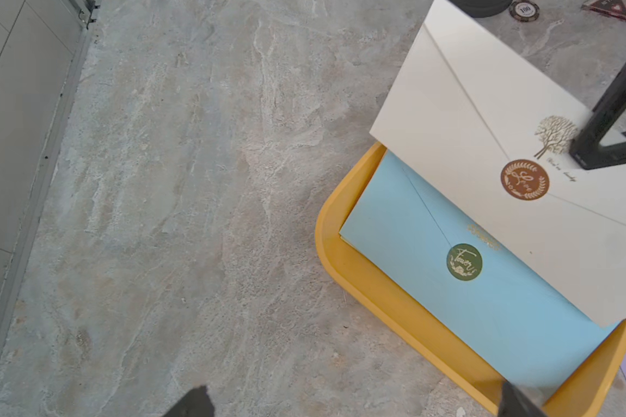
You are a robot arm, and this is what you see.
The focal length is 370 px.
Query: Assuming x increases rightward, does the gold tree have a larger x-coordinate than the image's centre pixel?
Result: yes
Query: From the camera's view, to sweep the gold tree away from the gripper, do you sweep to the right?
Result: yes
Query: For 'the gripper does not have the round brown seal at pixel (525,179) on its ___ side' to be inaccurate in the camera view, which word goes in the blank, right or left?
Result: right
